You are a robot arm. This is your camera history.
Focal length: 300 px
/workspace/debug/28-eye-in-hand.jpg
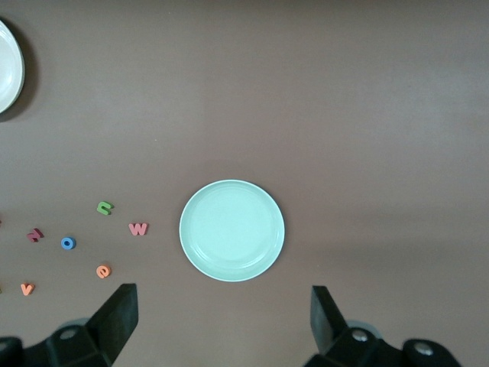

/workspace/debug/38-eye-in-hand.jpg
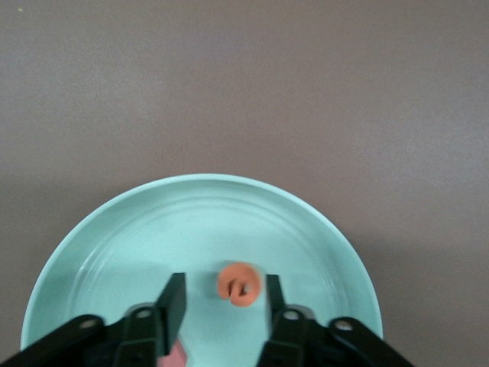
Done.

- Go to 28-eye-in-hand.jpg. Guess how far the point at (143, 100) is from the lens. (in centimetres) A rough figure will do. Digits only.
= 55
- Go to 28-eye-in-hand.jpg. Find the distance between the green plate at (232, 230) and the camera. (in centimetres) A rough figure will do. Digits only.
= 57
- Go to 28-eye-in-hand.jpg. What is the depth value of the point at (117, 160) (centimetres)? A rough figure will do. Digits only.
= 57
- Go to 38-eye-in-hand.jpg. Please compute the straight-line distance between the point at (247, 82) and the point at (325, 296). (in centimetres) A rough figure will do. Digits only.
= 14
